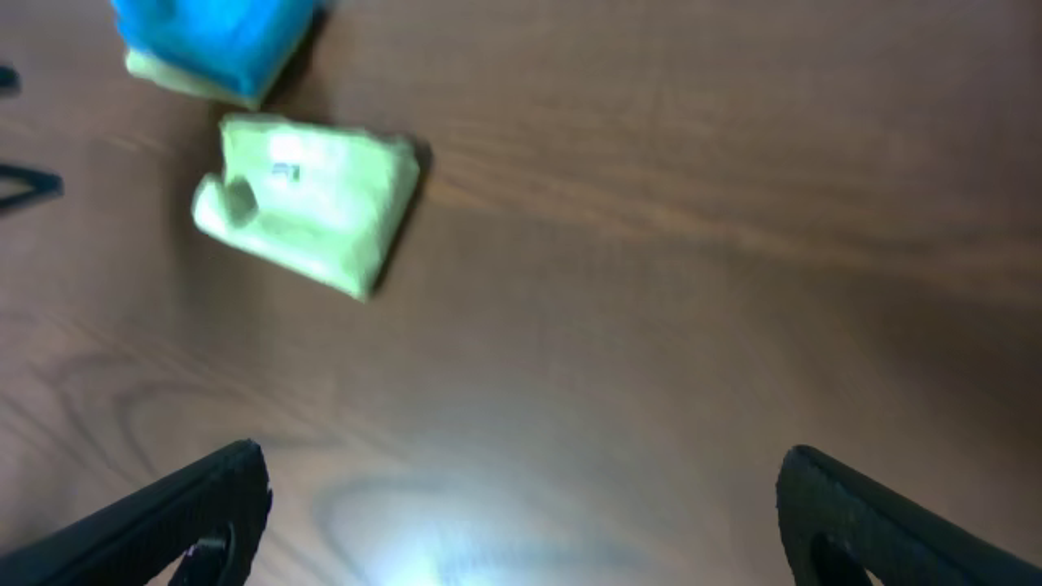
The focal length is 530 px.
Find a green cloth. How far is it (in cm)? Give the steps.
Pixel: (305, 202)
Opposite edges: (274, 261), (329, 129)
Apparent size = √((329 − 274)² + (261 − 129)²) = 143 px
True size ≈ 10.4 cm
Depth = focal length × true size / apparent size = 530 × 10.4 / 143 = 38.5 cm
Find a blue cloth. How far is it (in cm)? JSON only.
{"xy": [225, 39], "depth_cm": 44.0}
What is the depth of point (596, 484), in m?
0.296
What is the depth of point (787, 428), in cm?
27.7
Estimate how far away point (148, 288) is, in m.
0.452
